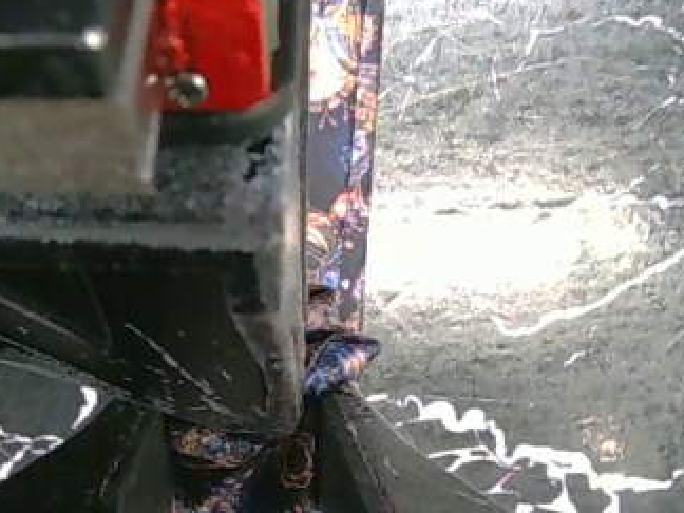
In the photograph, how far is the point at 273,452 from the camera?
0.479ft

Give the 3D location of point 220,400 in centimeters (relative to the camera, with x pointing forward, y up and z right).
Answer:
(10.8, -1.9, -1.6)

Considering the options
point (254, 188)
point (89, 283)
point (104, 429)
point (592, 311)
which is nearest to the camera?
point (254, 188)

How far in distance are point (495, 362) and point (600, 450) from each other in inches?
1.32

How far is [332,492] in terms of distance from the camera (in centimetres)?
13.3

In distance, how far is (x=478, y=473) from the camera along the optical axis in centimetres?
17.2

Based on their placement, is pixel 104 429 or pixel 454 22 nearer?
pixel 104 429

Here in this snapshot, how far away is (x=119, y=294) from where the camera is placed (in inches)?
3.22

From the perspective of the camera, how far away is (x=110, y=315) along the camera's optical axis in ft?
0.286

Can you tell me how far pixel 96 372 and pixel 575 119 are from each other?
9.5cm

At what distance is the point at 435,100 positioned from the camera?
0.145 metres

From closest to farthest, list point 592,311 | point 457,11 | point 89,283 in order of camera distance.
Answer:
point 89,283
point 457,11
point 592,311

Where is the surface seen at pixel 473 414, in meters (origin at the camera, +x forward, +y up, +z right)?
(0.167, -0.032, 0.026)

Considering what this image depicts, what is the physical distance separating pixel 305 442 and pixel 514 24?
8.0 centimetres

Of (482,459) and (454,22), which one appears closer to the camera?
(454,22)

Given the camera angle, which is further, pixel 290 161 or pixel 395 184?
pixel 395 184

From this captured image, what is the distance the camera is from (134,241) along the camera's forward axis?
45mm

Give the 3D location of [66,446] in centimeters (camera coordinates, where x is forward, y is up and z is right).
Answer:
(9.9, -2.4, -3.4)

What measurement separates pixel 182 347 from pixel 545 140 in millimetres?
85

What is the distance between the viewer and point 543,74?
0.147m

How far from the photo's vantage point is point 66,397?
14.9 cm

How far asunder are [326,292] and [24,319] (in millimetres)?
64

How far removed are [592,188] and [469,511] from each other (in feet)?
0.284
